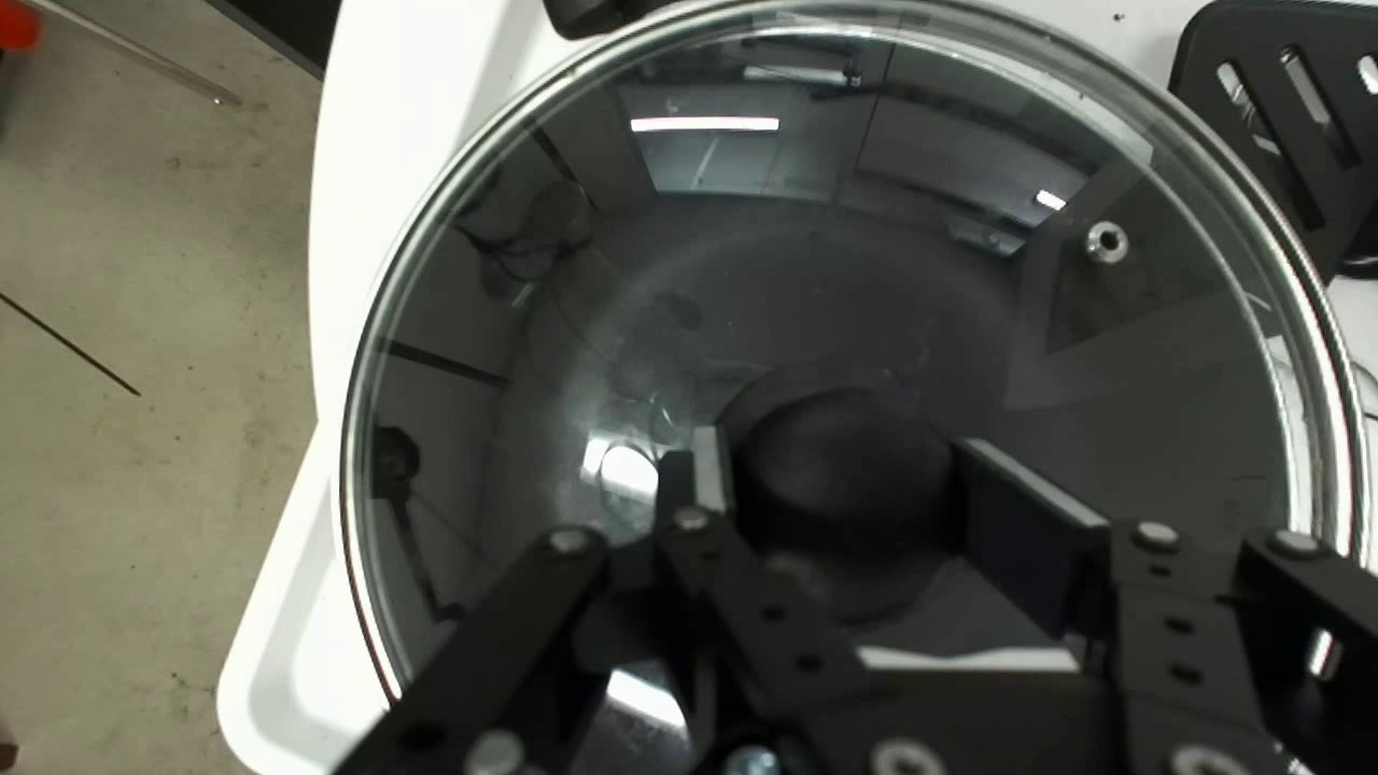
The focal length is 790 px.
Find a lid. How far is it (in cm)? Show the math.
Pixel: (820, 197)
Opposite edges: (353, 379), (1289, 232)
Apparent size = √((1289 − 353)² + (379 − 232)²) = 947 px
True size ≈ 23.3 cm
Distance = focal length × true size / apparent size = 790 × 23.3 / 947 = 19.4 cm
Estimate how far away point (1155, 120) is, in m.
0.18
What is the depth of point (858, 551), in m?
0.14
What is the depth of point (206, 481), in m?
1.10
